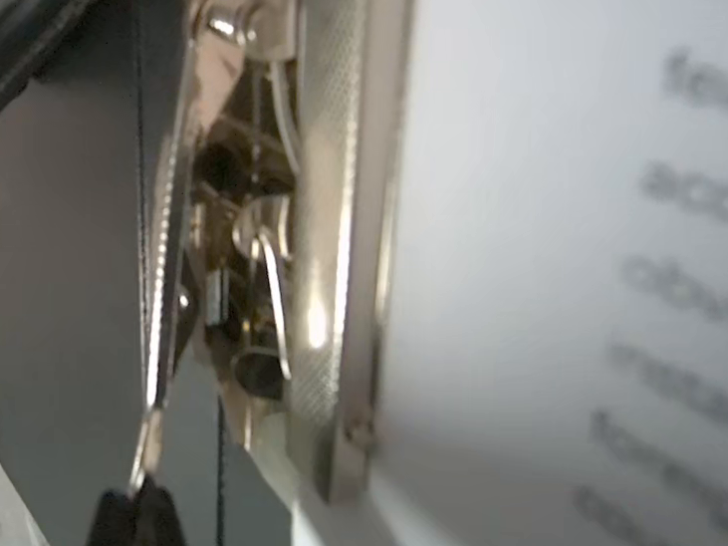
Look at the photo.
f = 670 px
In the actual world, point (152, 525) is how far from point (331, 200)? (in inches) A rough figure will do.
Approximately 2 inches.
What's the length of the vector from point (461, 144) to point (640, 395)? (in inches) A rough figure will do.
Approximately 1 inch.
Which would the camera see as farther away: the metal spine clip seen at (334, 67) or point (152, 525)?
Point (152, 525).
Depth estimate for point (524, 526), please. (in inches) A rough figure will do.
Approximately 3 inches.
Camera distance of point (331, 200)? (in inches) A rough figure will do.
Approximately 3 inches.
